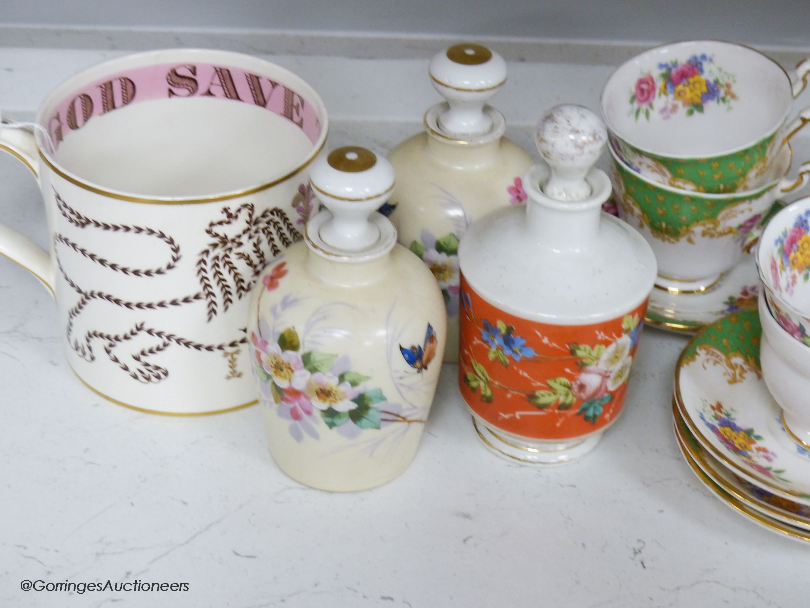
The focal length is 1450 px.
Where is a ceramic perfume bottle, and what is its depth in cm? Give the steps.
Position in the image: (551, 302)
Opposite edges: (534, 460), (575, 105)
Size in pixels = √((575 − 534)² + (460 − 105)²) = 357 px
Actual size ≈ 11.7 cm
Distance = focal length × actual size ÷ size in pixels = 1450 × 11.7 ÷ 357 = 47.5 cm
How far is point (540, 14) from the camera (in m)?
0.624
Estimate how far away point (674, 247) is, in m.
0.557
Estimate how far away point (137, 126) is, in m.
0.552
